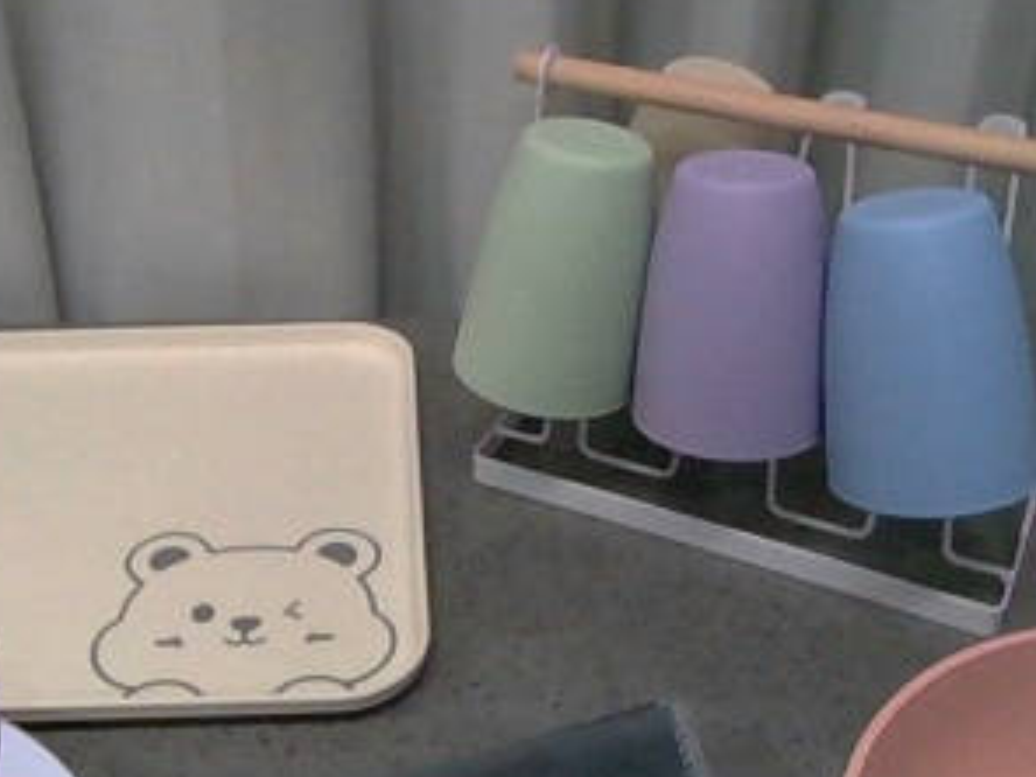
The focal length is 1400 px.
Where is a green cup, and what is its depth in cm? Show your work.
Location: (551, 313)
Opposite edges: (536, 413), (575, 121)
Span in pixels = sqrt((575 - 536)**2 + (413 - 121)**2) = 295 px
Actual span ~ 12.1 cm
Distance from the camera = focal length * actual span / span in pixels = 1400 * 12.1 / 295 = 57.4 cm
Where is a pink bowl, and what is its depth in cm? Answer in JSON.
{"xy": [1020, 722], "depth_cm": 40.2}
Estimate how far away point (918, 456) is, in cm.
50.7
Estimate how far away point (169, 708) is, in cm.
49.9
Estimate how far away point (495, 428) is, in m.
0.644
